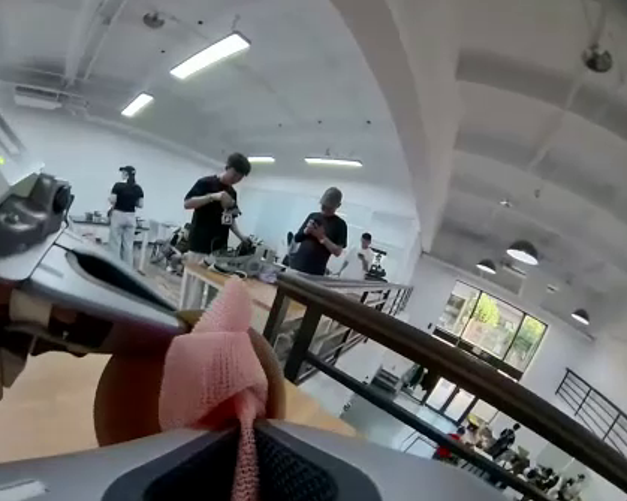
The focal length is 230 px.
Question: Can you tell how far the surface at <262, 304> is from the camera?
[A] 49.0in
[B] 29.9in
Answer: A

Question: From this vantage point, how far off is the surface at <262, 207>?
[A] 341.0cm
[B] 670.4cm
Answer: B

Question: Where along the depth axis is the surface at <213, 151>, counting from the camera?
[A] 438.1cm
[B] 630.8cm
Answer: B

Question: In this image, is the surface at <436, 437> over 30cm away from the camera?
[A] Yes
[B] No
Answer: A

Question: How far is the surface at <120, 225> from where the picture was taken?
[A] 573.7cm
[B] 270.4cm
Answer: B

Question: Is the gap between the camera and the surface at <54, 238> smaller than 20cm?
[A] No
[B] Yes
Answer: B

